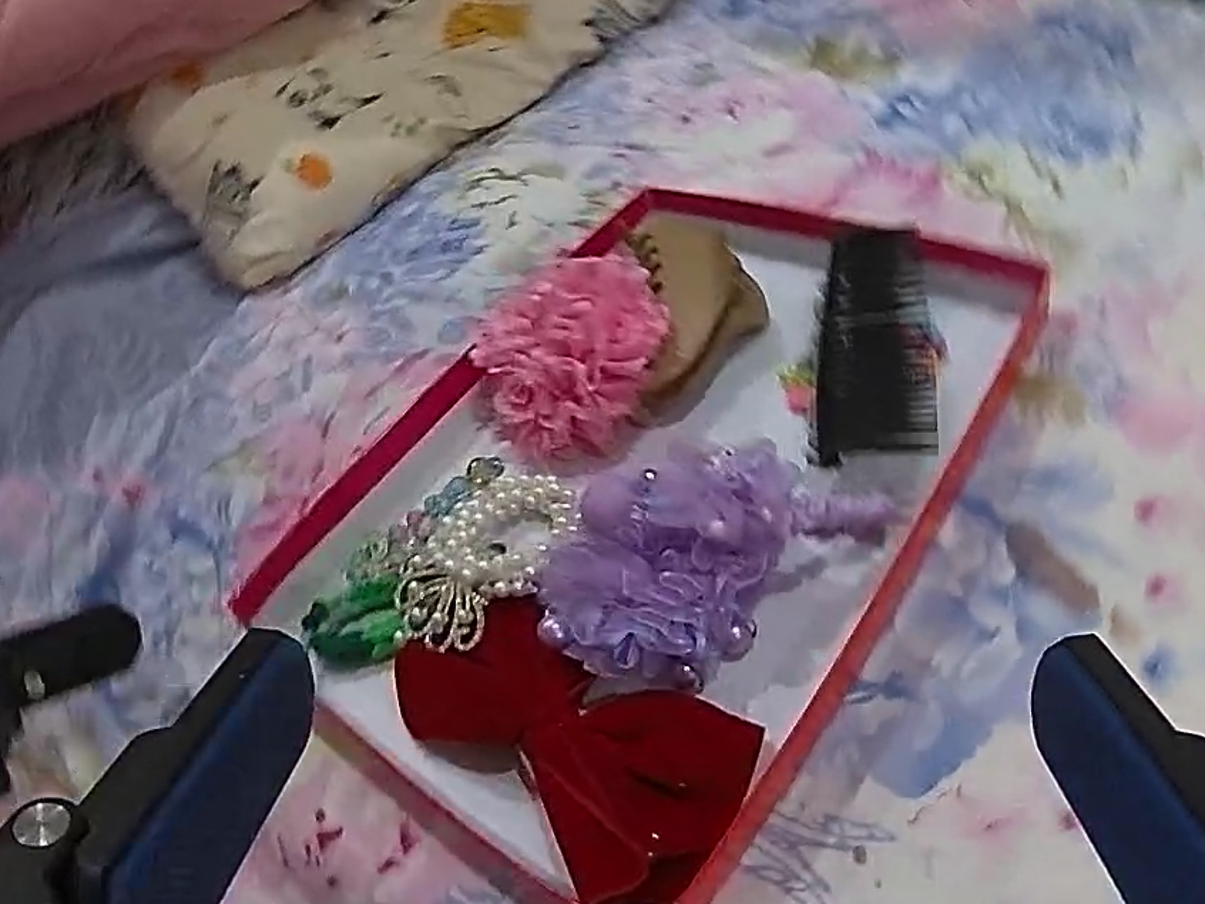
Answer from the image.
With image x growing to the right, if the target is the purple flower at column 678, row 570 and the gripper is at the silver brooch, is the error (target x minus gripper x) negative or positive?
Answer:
Positive
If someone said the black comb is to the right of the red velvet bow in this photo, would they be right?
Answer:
Yes
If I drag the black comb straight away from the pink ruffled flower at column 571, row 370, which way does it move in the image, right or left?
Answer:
Right
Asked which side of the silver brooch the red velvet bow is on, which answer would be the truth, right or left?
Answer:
Right
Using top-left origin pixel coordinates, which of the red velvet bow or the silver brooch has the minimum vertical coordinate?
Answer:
The silver brooch
